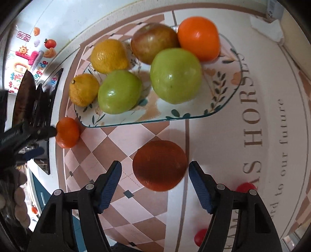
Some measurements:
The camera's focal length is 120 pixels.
farthest of the surface at (207,198) and the mat at (253,108): mat at (253,108)
farthest of the surface at (83,158) and the surface at (176,84): surface at (83,158)
farthest of the surface at (219,205) and the surface at (212,67): surface at (212,67)
